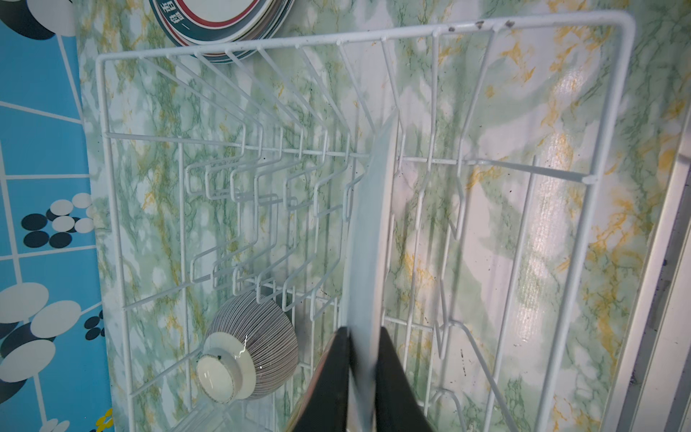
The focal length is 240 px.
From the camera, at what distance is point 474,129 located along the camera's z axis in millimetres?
218

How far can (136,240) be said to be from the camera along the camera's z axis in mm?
376

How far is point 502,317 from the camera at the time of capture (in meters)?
0.232

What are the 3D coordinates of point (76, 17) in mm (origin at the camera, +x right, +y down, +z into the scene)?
(-420, -250, 356)

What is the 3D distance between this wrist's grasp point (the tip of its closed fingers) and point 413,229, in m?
0.163

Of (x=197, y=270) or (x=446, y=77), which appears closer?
(x=446, y=77)

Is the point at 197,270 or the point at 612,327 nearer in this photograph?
the point at 612,327

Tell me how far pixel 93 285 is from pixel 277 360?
45.6 centimetres

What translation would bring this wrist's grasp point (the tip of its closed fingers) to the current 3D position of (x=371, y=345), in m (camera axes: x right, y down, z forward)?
(0.004, -0.005, -0.013)

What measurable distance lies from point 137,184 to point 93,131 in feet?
0.376

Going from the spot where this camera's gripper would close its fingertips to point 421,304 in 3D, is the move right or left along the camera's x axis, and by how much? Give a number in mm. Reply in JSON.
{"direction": "right", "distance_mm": 64}

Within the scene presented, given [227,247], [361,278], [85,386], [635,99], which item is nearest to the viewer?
[361,278]

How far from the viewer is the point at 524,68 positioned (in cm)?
20.2

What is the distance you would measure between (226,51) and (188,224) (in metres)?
0.271

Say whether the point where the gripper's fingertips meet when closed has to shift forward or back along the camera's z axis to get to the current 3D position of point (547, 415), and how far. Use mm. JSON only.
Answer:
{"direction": "forward", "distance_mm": 30}

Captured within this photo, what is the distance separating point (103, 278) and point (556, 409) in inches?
25.79

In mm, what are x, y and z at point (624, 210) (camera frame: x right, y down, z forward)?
(213, 8, 195)

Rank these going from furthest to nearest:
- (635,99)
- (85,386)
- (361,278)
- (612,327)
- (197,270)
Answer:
1. (85,386)
2. (197,270)
3. (612,327)
4. (635,99)
5. (361,278)

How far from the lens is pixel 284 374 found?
259 mm

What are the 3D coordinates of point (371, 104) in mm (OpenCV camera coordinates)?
(10, -90, 242)

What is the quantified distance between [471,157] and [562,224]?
0.302 ft

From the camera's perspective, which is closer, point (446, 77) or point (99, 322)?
point (446, 77)

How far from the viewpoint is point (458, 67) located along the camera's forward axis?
21.6 centimetres

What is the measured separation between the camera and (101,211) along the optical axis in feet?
1.291

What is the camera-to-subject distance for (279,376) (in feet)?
0.827

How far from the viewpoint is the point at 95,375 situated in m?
0.466

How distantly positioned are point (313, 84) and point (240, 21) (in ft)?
0.285
